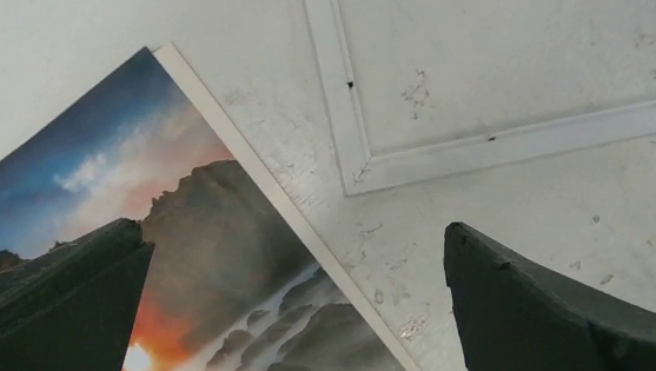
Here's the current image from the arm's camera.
- Of the two, the spot at pixel (38, 131) and the spot at pixel (601, 344), which one is farther back? Tell me briefly.
- The spot at pixel (38, 131) is more distant.
- Is the separation between the spot at pixel (630, 231) and the camera under 20 cm? Reply YES or NO.
- NO
- Depth to the spot at pixel (214, 320), please. Tell me briefly.
- I'd estimate 37.2 cm.
- How far away from the viewer does the spot at pixel (503, 153) sit? Tell me briefly.
- Maybe 38.4 cm.
- distance from camera to the spot at pixel (5, 216)? Tell me briefly.
- The camera is 37.2 cm from the spot at pixel (5, 216).
- distance from camera to the spot at pixel (293, 35)? Tell me briefly.
- Approximately 38.3 cm.
